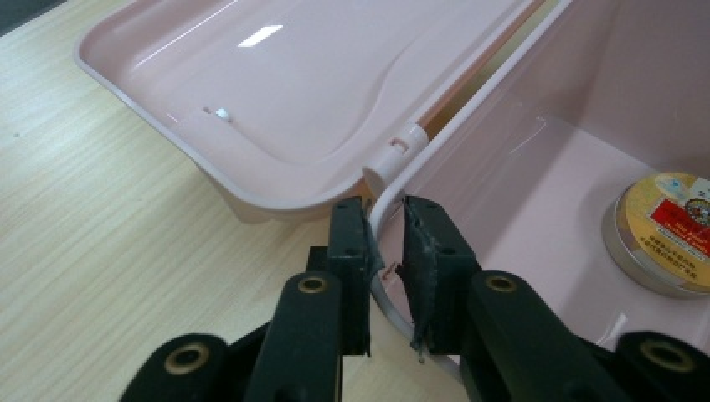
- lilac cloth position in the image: Can't see any lilac cloth.
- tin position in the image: [665, 230]
